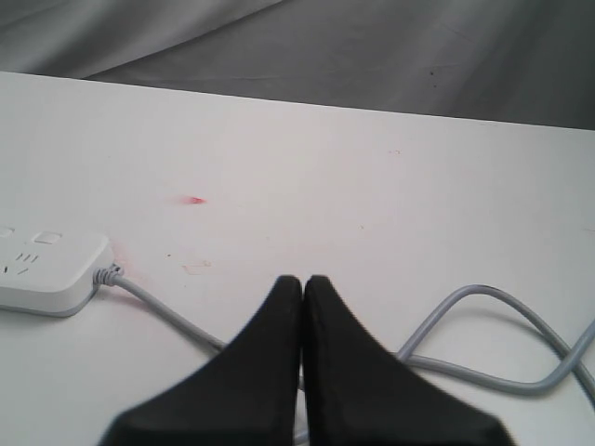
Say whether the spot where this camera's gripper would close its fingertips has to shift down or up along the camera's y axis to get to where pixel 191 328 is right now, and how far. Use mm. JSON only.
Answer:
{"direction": "down", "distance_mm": 55}

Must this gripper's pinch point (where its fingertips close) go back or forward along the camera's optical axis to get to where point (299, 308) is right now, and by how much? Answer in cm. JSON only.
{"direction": "back", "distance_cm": 2.2}

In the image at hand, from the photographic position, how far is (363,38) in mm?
1165

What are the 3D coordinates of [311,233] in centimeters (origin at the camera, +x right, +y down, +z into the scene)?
(1.5, 2.9, 43.5)

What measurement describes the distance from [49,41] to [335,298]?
1395mm

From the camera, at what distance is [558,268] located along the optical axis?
40.9 centimetres

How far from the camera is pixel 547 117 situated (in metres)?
1.206

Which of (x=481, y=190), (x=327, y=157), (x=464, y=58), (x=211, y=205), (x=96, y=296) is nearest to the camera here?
(x=96, y=296)

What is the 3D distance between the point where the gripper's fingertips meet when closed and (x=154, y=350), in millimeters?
231

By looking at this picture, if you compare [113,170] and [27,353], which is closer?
[27,353]

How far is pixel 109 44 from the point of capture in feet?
4.119

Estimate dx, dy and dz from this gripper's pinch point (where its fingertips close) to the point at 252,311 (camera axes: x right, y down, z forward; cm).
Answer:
(-3.5, 4.9, 23.1)

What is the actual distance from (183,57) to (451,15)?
2.284 ft

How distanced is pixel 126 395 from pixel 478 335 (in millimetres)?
246

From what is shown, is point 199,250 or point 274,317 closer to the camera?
point 274,317

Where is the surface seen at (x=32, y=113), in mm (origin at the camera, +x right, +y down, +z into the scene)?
(-361, -122, 632)

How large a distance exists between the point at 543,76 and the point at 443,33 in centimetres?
27.3

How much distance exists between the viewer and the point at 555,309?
1.204 ft

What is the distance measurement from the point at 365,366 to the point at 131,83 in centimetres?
139.2

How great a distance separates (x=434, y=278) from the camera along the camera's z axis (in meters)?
0.391

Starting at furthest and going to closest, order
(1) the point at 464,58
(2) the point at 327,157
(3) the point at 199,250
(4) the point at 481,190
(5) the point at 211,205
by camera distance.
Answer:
(1) the point at 464,58 → (2) the point at 327,157 → (4) the point at 481,190 → (5) the point at 211,205 → (3) the point at 199,250

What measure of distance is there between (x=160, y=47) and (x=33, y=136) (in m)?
0.754

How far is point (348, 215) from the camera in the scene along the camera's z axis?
0.461m

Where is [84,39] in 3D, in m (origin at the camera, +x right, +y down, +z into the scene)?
(-0.566, -0.438, 1.235)

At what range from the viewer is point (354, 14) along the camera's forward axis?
1134 millimetres

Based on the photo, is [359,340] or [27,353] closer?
[359,340]

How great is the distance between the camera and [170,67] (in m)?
1.280
